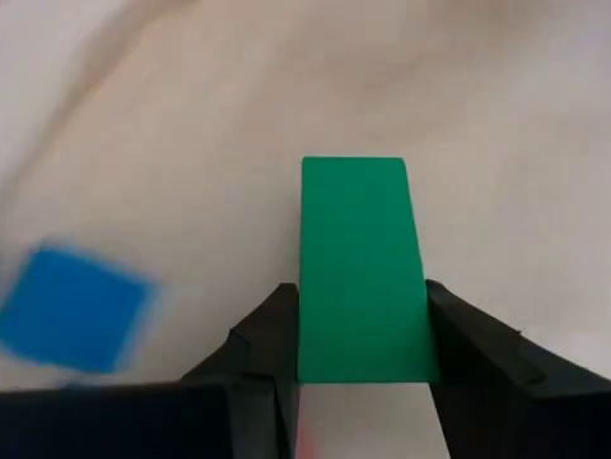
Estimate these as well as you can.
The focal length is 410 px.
* **nearer to lens (the green block located at (351, 260) / the surface at (466, 87)):** the green block located at (351, 260)
* **depth to the surface at (463, 272):** 155 mm
* **distance camera to the surface at (565, 51):** 192 mm
* **the surface at (261, 111) distance to camera:** 163 mm
* **the green block located at (351, 260)–the surface at (610, 258) distance:** 135 mm
* **camera range to the surface at (270, 244):** 149 mm
